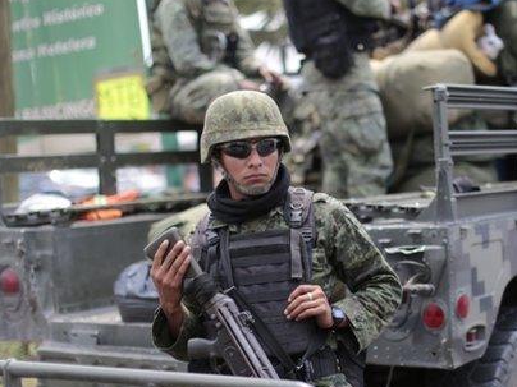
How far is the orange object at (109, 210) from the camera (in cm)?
502.1
